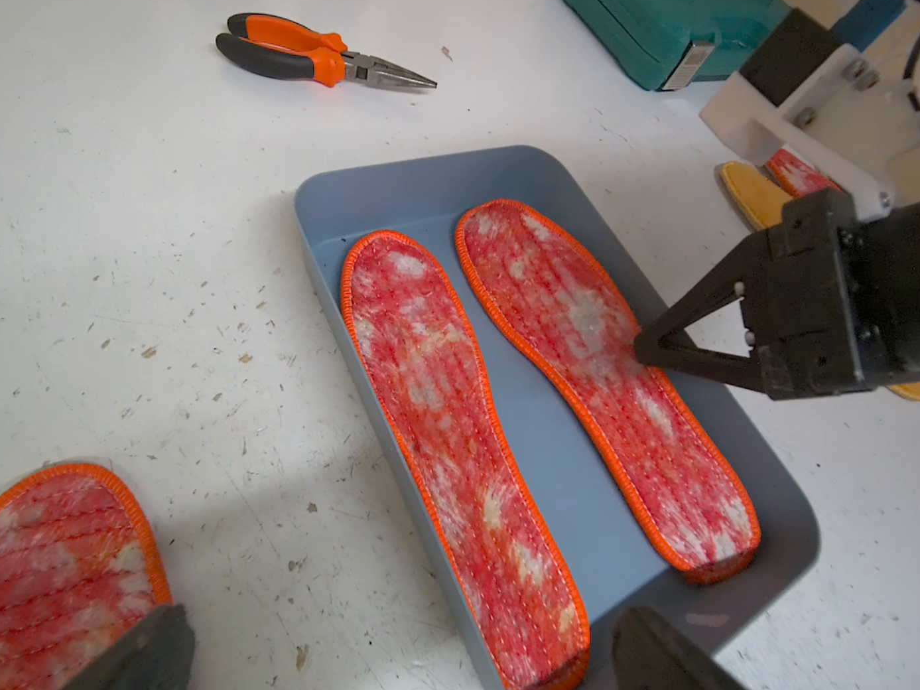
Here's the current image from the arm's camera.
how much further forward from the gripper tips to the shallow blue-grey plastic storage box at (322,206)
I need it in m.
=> ~0.206 m.
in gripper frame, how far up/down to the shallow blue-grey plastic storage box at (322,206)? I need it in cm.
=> Up 5.4 cm.
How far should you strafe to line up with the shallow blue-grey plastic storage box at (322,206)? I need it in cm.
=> Left 4.8 cm.
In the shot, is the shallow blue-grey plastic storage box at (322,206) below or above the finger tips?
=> Above.
